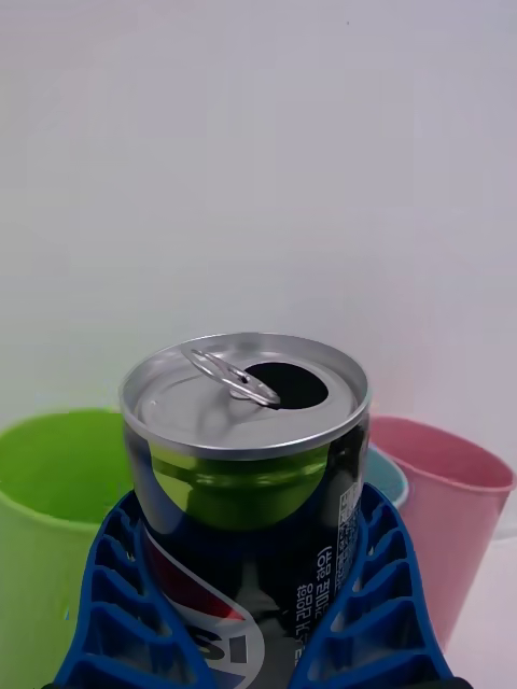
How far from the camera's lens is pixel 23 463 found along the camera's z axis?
0.308 meters

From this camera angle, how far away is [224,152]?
0.371 meters

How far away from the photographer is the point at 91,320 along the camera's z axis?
0.357 metres

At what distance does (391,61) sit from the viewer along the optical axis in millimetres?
416

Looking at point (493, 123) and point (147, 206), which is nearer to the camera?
point (147, 206)

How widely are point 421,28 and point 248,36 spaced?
188 mm

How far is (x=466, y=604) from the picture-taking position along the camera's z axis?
548mm

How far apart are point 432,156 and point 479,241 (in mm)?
124

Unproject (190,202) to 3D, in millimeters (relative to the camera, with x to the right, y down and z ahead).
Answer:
(-58, -125, 367)

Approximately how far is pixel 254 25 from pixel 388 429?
1.440 feet

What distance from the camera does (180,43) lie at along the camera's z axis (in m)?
0.339

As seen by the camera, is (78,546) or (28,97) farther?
(28,97)

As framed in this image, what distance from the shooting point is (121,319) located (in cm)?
36.7

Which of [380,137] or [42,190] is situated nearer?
[42,190]

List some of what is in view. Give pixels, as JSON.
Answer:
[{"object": "can", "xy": [246, 474]}]

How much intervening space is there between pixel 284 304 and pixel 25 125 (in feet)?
0.855

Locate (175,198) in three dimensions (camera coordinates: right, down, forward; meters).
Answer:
(-0.070, -0.127, 0.361)

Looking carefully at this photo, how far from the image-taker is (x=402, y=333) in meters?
0.499
